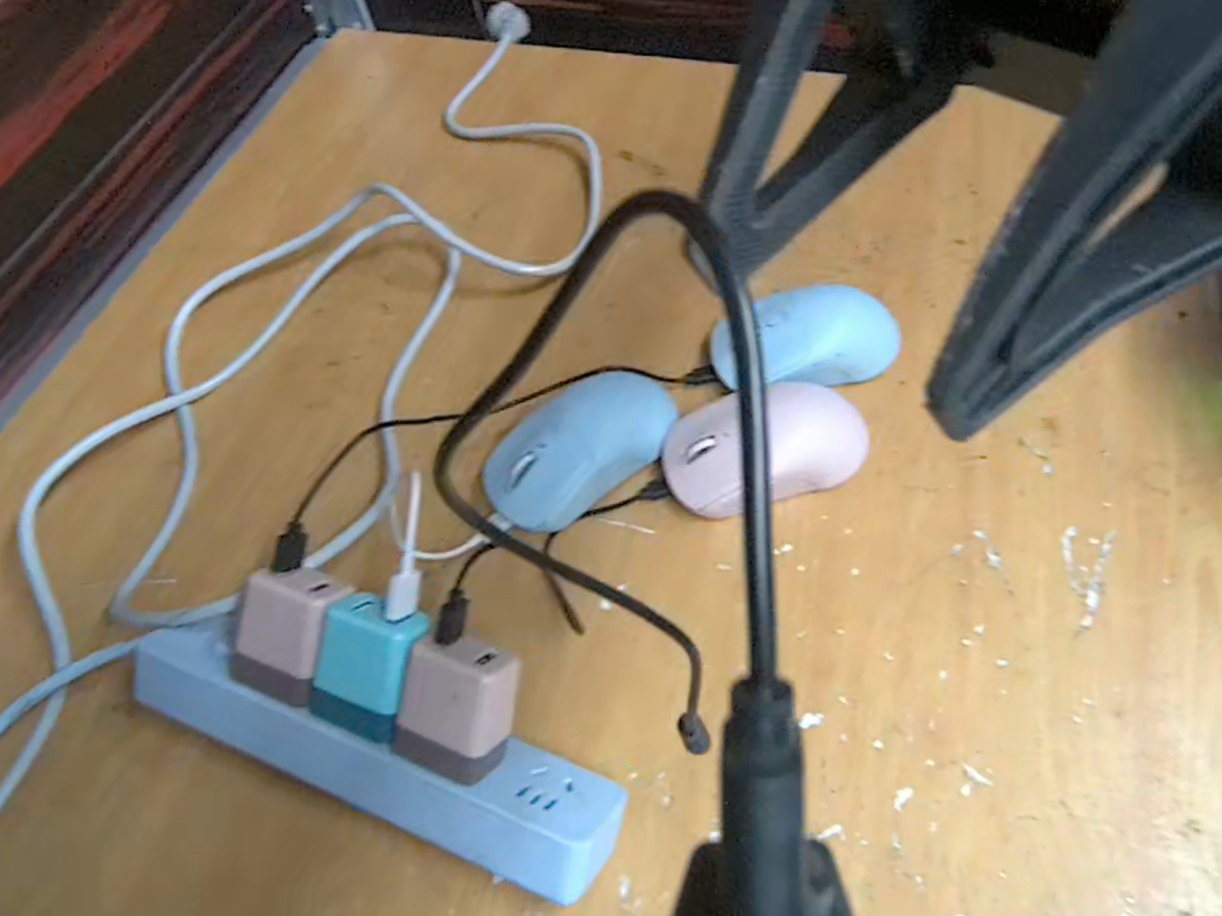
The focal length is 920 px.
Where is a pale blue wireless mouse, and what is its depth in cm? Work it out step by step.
Position in the image: (587, 441)
Opposite edges: (495, 509), (659, 388)
Apparent size = √((659 − 495)² + (509 − 388)²) = 204 px
Physical size ≈ 10.2 cm
Depth = focal length × physical size ÷ apparent size = 920 × 10.2 ÷ 204 = 46.0 cm
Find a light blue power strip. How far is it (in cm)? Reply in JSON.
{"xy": [533, 820], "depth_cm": 35.0}
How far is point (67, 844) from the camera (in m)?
0.40
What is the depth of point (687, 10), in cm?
73.9
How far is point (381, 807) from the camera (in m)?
0.36
